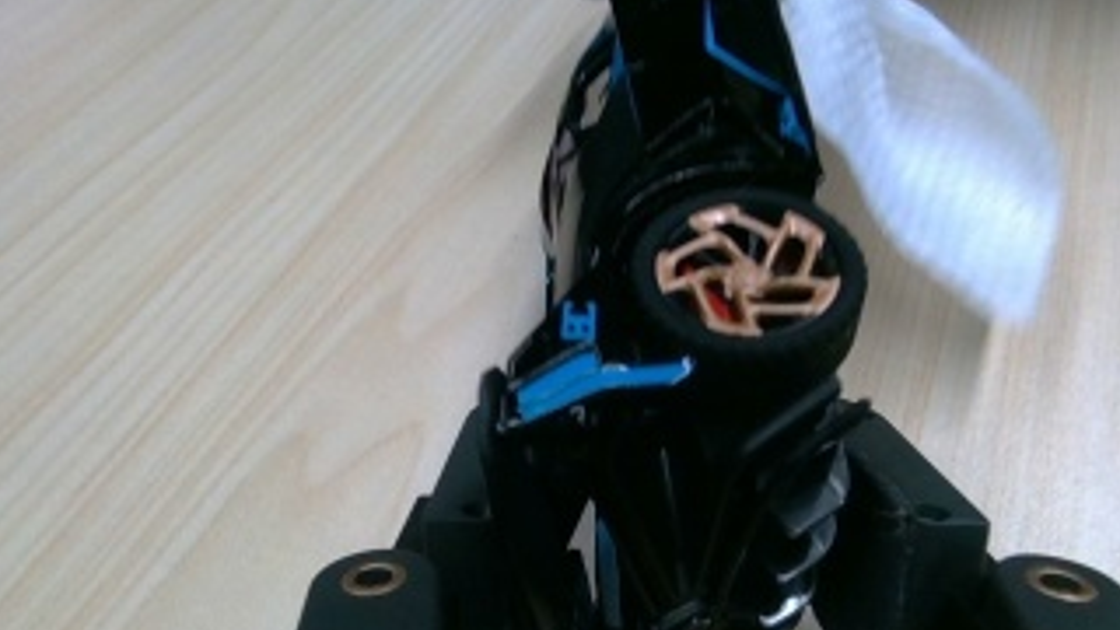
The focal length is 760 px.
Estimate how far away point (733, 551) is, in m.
0.075
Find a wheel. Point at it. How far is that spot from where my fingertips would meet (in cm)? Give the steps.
Where the fingertips would meet: at (666, 453), depth ≈ 11.4 cm
Wheel: at (743, 264), depth ≈ 7.7 cm
Forward = object depth - fingertip depth = 7.7 - 11.4 = -3.7 cm
Right of the fingertips ≈ 0.5 cm
Down from the fingertips ≈ -2.1 cm
Distance = sqrt(forward^2 + right^2 + down^2) = sqrt((-3.7)^2 + 0.5^2 + (-2.1)^2) = 4.3 cm
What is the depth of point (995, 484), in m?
0.125
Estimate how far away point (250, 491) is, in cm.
14.2
